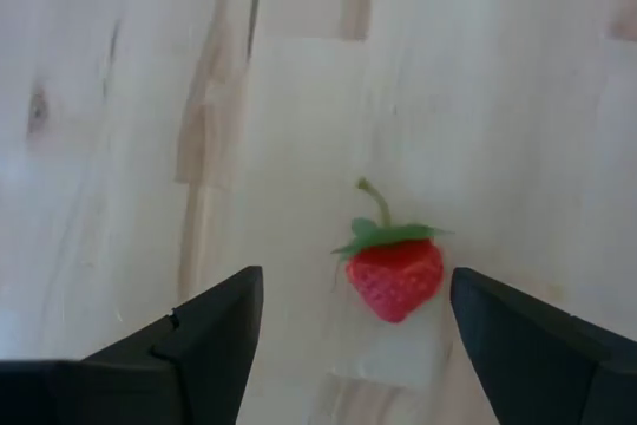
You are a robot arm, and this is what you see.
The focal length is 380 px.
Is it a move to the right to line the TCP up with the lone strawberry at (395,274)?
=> yes
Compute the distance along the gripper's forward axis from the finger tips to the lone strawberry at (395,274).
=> about 1.0 cm
